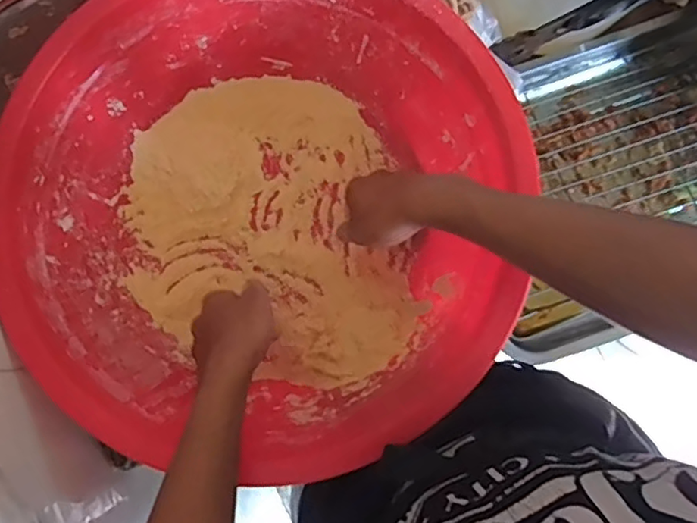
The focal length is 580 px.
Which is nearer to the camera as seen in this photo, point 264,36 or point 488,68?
point 488,68

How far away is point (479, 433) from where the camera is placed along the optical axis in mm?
427

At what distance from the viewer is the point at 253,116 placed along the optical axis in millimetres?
621

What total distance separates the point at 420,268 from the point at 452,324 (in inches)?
3.76

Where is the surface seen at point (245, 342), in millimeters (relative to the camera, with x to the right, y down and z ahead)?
(-79, 60, 435)

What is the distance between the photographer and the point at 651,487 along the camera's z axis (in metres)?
0.317

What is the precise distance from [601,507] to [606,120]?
1.537ft

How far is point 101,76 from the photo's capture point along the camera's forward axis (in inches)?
20.19

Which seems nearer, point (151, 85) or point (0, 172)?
point (0, 172)

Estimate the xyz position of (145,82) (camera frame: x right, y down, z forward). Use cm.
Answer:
(-20.7, -18.1, 55.8)

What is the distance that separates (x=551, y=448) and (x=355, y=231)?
0.218 metres

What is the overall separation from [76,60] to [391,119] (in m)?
0.312

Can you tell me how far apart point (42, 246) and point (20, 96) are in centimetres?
13.0

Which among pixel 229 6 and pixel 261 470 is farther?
pixel 229 6

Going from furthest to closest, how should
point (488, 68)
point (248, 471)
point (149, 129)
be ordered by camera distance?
point (149, 129), point (488, 68), point (248, 471)

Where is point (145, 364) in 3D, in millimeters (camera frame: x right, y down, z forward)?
(-194, 96, 535)

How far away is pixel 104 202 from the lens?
0.574 m

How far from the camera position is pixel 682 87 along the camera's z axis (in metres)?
0.665

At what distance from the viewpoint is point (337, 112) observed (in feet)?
2.053

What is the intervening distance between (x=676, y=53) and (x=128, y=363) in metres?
0.662

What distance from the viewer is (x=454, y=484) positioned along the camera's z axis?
38.6 cm

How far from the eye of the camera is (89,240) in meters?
0.552

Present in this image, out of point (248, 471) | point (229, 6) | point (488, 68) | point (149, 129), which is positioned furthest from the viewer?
point (149, 129)
